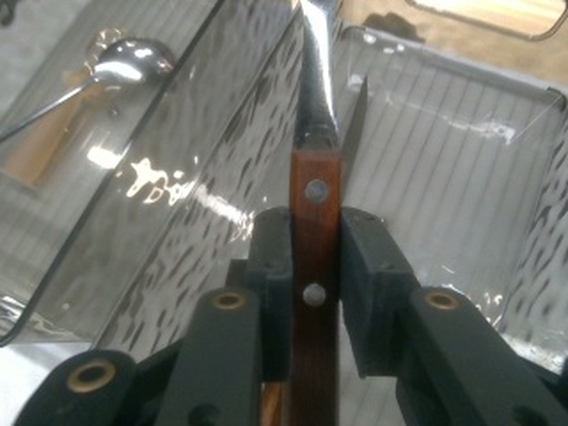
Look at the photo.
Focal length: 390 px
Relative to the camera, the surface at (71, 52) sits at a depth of 27.4 centimetres.
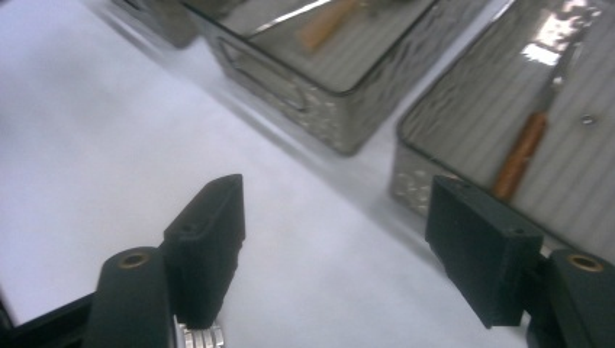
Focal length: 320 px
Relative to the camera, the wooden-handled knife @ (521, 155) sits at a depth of 20.6 centimetres.
